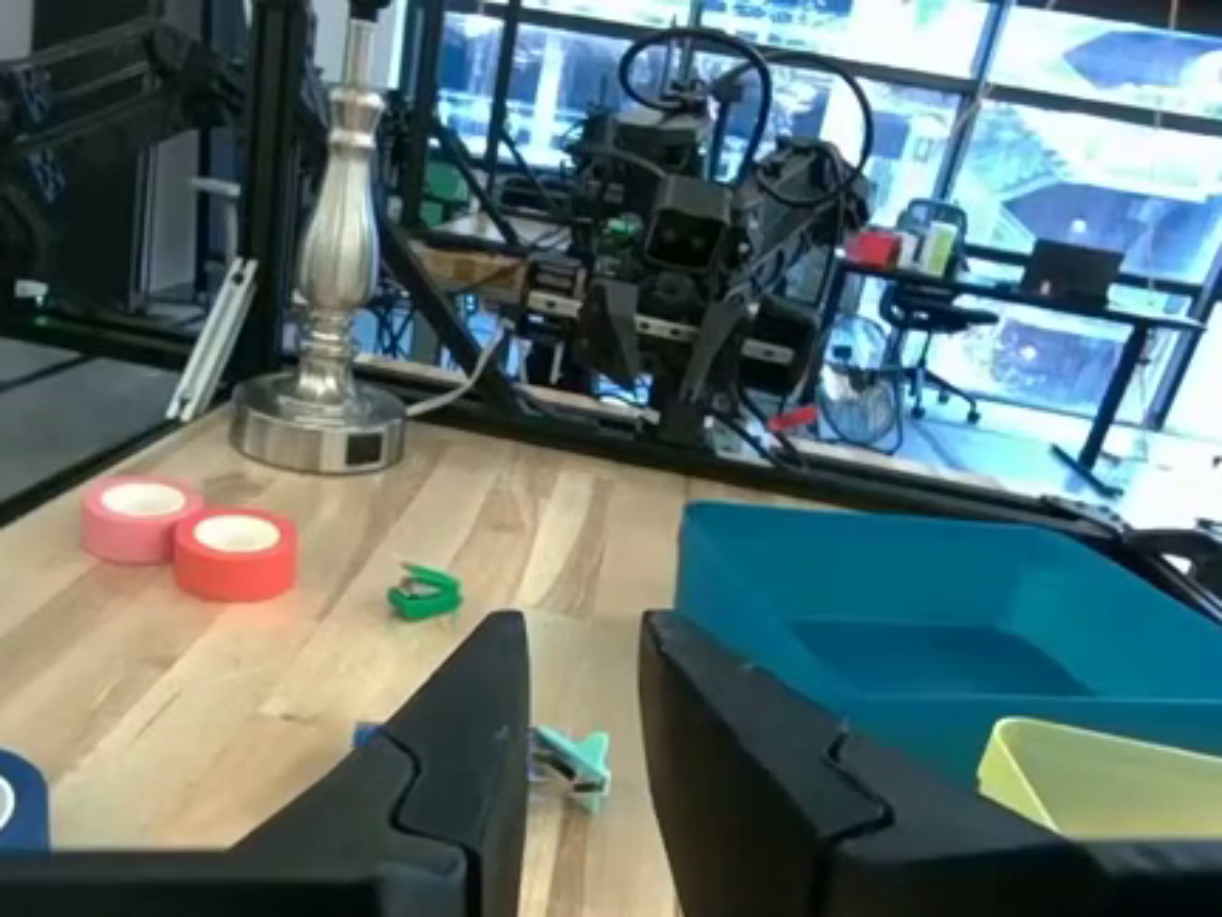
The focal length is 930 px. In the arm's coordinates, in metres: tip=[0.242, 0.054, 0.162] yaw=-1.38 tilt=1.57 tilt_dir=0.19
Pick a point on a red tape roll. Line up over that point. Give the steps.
Red tape roll: pixel (233, 541)
Spot straight below the gripper: below the picture
Offset right in the picture ≈ -0.142 m
Offset up in the picture ≈ 0.343 m
Picture right, in the arm's axes = (cos(yaw), sin(yaw)) = (cos(-1.38), sin(-1.38)) = (0.190, -0.982)
Picture up, in the arm's axes = (-sin(yaw), cos(yaw)) = (0.982, 0.190)
Move = offset right · picture right + offset up · picture up = -0.142 · (0.190, -0.982) + 0.343 · (0.982, 0.190) = (0.310, 0.205) m
New position = tip + move = (0.242, 0.054) + (0.310, 0.205) = (0.552, 0.259) m
Length of the move = √(0.310² + 0.205²) = 0.372 m
Lined up before the move (within 0.02 m)? 0.372 ≥ 0.02, so no
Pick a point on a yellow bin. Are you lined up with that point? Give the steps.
Yellow bin: pixel (1101, 788)
Spot straight below the gripper: below the picture
Offset right in the picture ≈ 0.231 m
Offset up in the picture ≈ 0.194 m
Picture right, in the arm's axes = (cos(yaw), sin(yaw)) = (cos(-1.38), sin(-1.38)) = (0.190, -0.982)
Picture up, in the arm's axes = (-sin(yaw), cos(yaw)) = (0.982, 0.190)
Move = offset right · picture right + offset up · picture up = 0.231 · (0.190, -0.982) + 0.194 · (0.982, 0.190) = (0.234, -0.190) m
New position = tip + move = (0.242, 0.054) + (0.234, -0.190) = (0.476, -0.136) m
Length of the move = √(0.234² + (-0.190)²) = 0.301 m
Lined up (within 0.02 m)? 0.301 ≥ 0.02, so no
